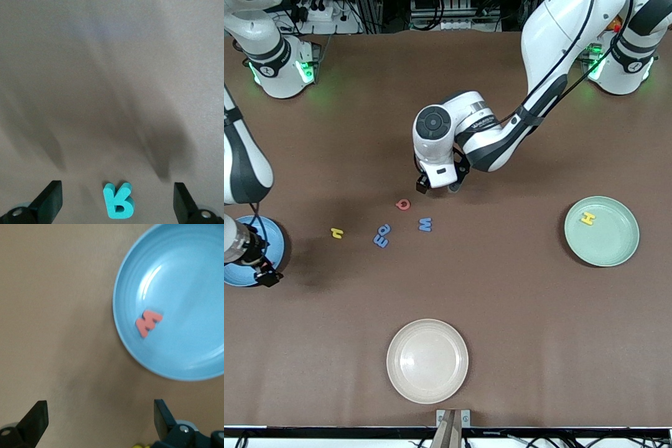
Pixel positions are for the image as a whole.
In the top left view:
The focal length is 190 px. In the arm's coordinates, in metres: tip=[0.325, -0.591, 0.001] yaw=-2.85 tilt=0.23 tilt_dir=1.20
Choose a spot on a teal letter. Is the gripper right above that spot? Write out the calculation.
Teal letter: at (118, 201)
Where the gripper would land: (119, 187)
Gap right in the image: about -0.001 m
Gap up in the image: about -0.013 m
Image right, in the arm's axes = (cos(yaw), sin(yaw)) = (cos(-2.85), sin(-2.85)) = (-0.958, -0.287)
Image up, in the arm's axes = (-sin(yaw), cos(yaw)) = (0.287, -0.958)
Move = gap right * image right + gap up * image up = -0.001 * (-0.958, -0.287) + (-0.013) * (0.287, -0.958) = (-0.003, 0.013) m
Goal = tip + move = (0.325, -0.591) + (-0.003, 0.013) = (0.322, -0.578) m
Distance to move = sqrt((-0.003)^2 + 0.013^2) = 0.013 m
Lined up (within 0.02 m)? 0.013 < 0.02, so yes
